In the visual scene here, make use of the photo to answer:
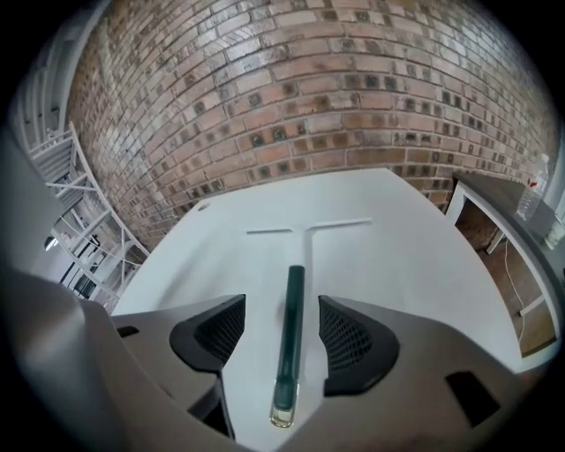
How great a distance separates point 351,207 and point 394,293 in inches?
7.77

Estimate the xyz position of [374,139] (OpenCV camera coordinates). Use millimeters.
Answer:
(301, -290, 342)

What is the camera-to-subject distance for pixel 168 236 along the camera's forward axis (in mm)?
401

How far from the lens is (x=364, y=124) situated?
0.321m

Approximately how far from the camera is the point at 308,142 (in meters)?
0.390

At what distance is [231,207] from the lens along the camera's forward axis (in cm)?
42.3

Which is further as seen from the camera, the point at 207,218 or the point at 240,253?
the point at 207,218

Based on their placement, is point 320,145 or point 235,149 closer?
point 320,145

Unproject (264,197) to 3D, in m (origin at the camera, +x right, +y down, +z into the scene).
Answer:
(-0.062, -0.096, 0.422)

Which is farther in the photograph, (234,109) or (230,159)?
(230,159)

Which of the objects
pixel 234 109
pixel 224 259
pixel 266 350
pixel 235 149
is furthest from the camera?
pixel 235 149

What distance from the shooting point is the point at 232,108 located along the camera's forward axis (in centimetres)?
33.5

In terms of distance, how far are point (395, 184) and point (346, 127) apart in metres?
0.228

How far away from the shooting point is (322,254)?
0.709 feet

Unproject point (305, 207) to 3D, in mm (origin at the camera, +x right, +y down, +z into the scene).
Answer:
(53, -47, 324)

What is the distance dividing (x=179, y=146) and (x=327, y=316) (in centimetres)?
70.7

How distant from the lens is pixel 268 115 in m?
0.347

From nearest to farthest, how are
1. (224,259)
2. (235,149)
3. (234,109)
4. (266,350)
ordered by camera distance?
(266,350) < (224,259) < (234,109) < (235,149)

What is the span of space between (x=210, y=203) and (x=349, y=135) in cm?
56.9

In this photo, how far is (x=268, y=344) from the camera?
0.133 metres

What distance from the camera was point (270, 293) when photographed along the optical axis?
7.35 inches

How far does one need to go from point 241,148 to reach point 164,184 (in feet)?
1.653

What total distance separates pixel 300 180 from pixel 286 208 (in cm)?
16.6
